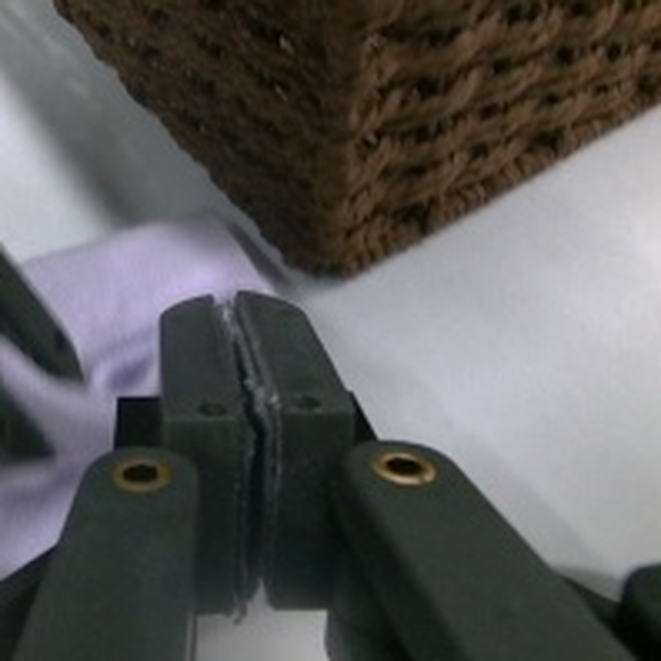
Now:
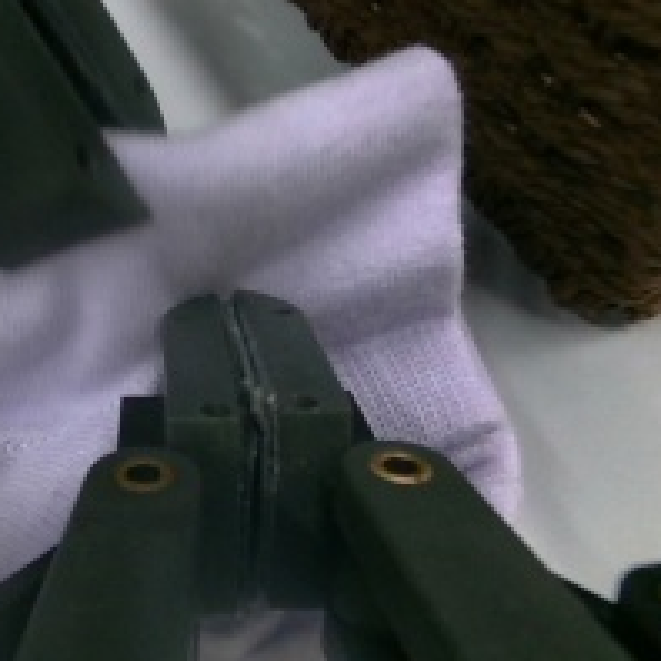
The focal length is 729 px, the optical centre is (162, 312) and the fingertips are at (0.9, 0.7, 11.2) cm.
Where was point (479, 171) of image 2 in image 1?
[229, 178]
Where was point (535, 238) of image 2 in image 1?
[269, 223]
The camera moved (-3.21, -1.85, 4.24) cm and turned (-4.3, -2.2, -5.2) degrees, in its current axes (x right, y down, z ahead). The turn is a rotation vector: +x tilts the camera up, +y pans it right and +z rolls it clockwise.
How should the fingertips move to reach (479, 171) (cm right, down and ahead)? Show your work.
In image 1: (229, 178)
Lens distortion: small
Corrected for the turn = (229, 178) rotated by (4.3, 2.2, 5.2) degrees = (273, 128)
Parallax in x = 273 − 479 = -206 px
Pixels from centre = 273 − 162 = 111 px
Depth = (focal length × move right − pixels from centre × move ahead) / parallax = (729 × (-3.21) − 111 × 4.24) / (-206) = (-2340.09 − 470.64) / (-206) = -2810.73 / (-206) = 13.6 cm
Right of the camera = (x − centre x) × depth / focal length = (479 − 162) × 13.6 / 729 = 5.9 cm
Down from the camera = (y − centre y) × depth / focal length = (171 − 312) × 13.6 / 729 = -2.6 cm
Offset = (right, down, depth) − fingertips = (5.9, -2.6, 13.6) − (0.9, 0.7, 11.2) = (5.0, -3.3, 2.4) cm
Would the fingertips close on that exact spot? no
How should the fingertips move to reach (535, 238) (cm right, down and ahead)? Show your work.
In image 1: (269, 223)
Lens distortion: small
Corrected for the turn = (269, 223) rotated by (4.3, 2.2, 5.2) degrees = (309, 178)
Parallax in x = 309 − 535 = -226 px
Pixels from centre = 309 − 162 = 147 px
Depth = (focal length × move right − pixels from centre × move ahead) / parallax = (729 × (-3.21) − 147 × 4.24) / (-226) = (-2340.09 − 623.28) / (-226) = -2963.37 / (-226) = 13.1 cm
Right of the camera = (x − centre x) × depth / focal length = (535 − 162) × 13.1 / 729 = 6.7 cm
Down from the camera = (y − centre y) × depth / focal length = (238 − 312) × 13.1 / 729 = -1.3 cm
Offset = (right, down, depth) − fingertips = (6.7, -1.3, 13.1) − (0.9, 0.7, 11.2) = (5.8, -2.0, 1.9) cm
Would the fingertips close on that exact spot? no
